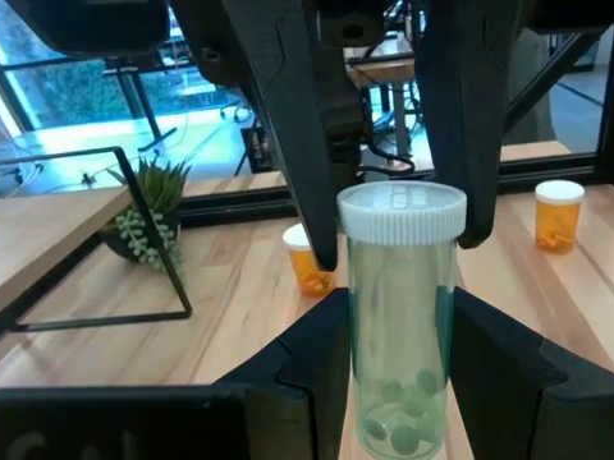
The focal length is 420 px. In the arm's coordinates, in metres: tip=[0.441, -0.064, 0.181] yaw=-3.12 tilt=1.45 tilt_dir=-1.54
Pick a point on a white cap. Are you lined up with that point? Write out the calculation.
White cap: pixel (399, 212)
Going straight down, the gripper lands at: (395, 305)
Offset right in the image ≈ 0.002 m
Offset up in the image ≈ -0.022 m, after correcting for the viewing angle (in raw pixels, the point is above the landing spot)
Image right, in the arm's axes = (cos(yaw), sin(yaw)) = (cos(-3.12), sin(-3.12)) = (-1.000, -0.022)
Image up, in the arm's axes = (-sin(yaw), cos(yaw)) = (0.022, -1.000)
Move = offset right · image right + offset up · image up = 0.002 · (-1.000, -0.022) + (-0.022) · (0.022, -1.000) = (-0.002, 0.022) m
Target = tip + move = (0.441, -0.064) + (-0.002, 0.022) = (0.439, -0.042) m
Distance to move = √((-0.002)² + 0.022²) = 0.022 m
Lined up (within 0.02 m)? 0.022 ≥ 0.02, so no
